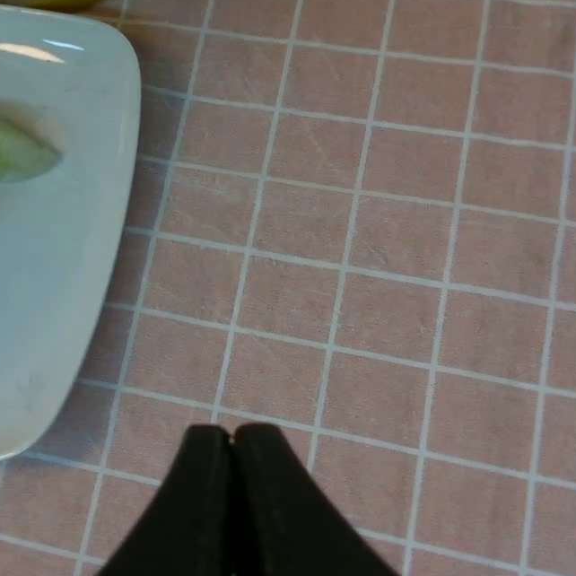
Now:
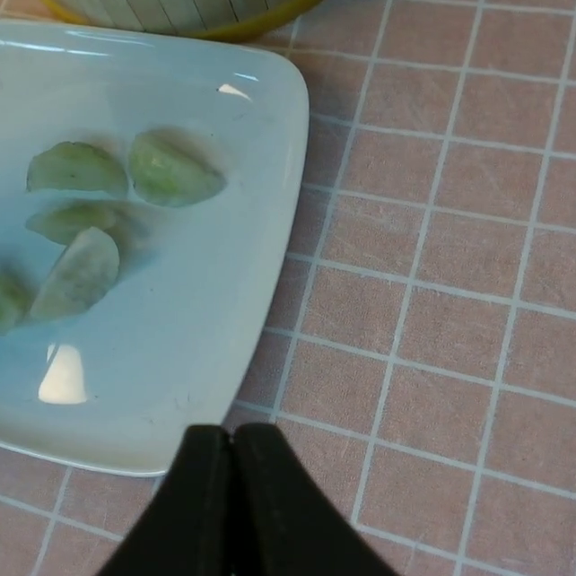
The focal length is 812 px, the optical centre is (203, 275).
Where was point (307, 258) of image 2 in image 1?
[146, 232]
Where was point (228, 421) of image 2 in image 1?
[71, 401]
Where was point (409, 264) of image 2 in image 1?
[246, 234]
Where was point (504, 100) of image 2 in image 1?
[330, 70]
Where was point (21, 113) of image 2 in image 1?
out of view
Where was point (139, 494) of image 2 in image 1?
out of view
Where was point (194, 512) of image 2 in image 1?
on the gripper
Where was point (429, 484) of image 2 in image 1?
hidden
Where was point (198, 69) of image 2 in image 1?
[28, 39]
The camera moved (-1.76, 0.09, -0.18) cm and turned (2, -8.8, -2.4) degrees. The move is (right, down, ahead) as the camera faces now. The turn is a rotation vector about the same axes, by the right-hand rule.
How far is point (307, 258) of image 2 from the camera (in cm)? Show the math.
Match in image 1: (146, 232)
Lens distortion: small
Without the rotation = (146, 232) rotated by (-2, 8.8, 2.4) degrees = (272, 261)
Parallax in x = 272 - 307 = -35 px
Pixels from centre = 272 - 203 = 69 px
Depth = (focal length · move right - pixels from centre · move ahead) / parallax = (812 · (-1.76) - 69 · (-0.18)) / (-35) = (-1429.12 - (-12.42)) / (-35) = -1416.7 / (-35) = 40.5 cm
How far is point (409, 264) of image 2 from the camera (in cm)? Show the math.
Match in image 1: (246, 234)
Lens distortion: small
Without the rotation = (246, 234) rotated by (-2, 8.8, 2.4) degrees = (374, 266)
Parallax in x = 374 - 409 = -35 px
Pixels from centre = 374 - 203 = 171 px
Depth = (focal length · move right - pixels from centre · move ahead) / parallax = (812 · (-1.76) - 171 · (-0.18)) / (-35) = (-1429.12 - (-30.78)) / (-35) = -1398.34 / (-35) = 40.0 cm
